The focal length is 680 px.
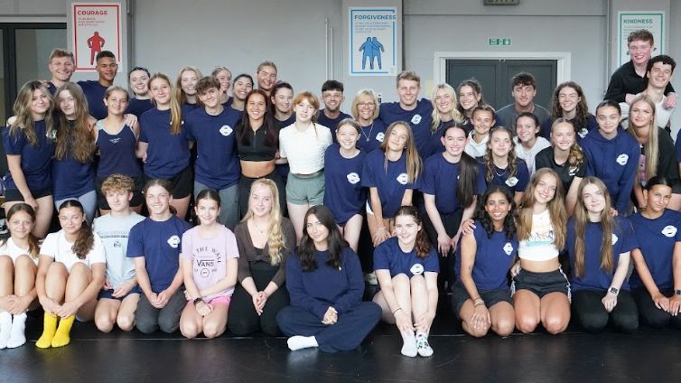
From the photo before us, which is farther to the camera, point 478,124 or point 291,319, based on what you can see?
point 478,124

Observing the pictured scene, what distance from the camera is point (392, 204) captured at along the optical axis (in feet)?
15.9

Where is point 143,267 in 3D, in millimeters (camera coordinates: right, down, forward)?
(-1310, 507, 4531)

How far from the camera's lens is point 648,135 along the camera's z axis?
5.07 metres

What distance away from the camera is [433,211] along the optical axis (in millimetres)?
4805

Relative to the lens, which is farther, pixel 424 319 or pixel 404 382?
pixel 424 319

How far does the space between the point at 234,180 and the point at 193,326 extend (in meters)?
1.27

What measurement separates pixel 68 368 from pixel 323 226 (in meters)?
1.66

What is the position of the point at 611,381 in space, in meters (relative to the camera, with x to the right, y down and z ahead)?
(1.37, 0.96, 3.45)

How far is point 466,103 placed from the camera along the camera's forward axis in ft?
17.4

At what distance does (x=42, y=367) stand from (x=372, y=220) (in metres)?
2.33

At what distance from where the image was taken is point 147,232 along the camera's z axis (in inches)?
179

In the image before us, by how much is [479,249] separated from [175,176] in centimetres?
229

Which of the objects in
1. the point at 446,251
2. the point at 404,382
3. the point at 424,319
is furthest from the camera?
the point at 446,251

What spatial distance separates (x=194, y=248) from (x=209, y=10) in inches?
208

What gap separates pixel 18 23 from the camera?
29.6 feet

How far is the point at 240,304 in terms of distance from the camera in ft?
14.4

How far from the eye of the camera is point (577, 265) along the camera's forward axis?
14.8 feet

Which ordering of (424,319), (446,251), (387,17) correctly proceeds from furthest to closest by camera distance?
(387,17) → (446,251) → (424,319)

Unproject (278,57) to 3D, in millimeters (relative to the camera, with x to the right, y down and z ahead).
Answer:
(-815, -1767, 8992)

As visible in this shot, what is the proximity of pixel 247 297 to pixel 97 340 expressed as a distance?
37.4 inches

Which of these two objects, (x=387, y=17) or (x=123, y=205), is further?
(x=387, y=17)

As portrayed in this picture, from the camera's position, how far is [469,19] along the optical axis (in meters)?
8.97
